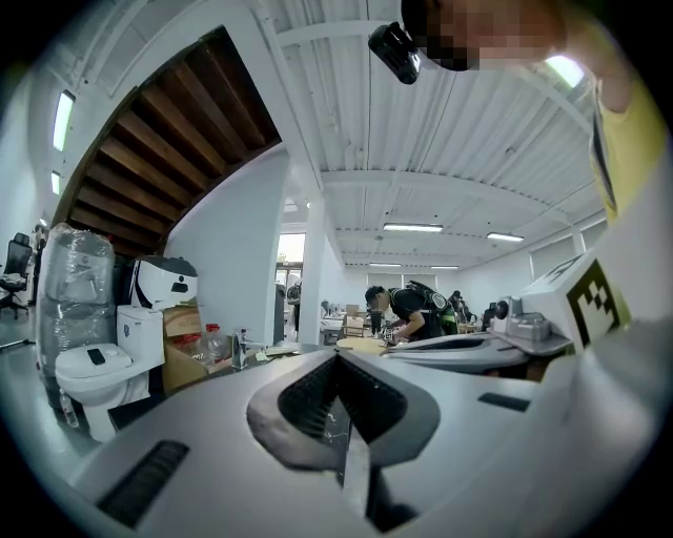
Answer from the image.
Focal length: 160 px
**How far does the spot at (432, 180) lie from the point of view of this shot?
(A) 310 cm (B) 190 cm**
B

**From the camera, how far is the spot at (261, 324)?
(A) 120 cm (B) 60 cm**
A

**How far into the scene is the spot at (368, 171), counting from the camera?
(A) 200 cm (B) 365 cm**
A

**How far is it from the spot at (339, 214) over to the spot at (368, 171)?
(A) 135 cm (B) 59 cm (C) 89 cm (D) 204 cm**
A

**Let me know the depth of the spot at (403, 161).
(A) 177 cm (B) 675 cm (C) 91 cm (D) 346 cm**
A

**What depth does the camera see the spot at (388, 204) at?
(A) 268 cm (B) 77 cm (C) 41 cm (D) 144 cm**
A

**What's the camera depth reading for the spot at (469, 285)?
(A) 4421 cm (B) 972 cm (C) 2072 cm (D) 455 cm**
D

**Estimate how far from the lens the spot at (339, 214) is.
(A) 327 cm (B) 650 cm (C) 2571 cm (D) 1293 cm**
A

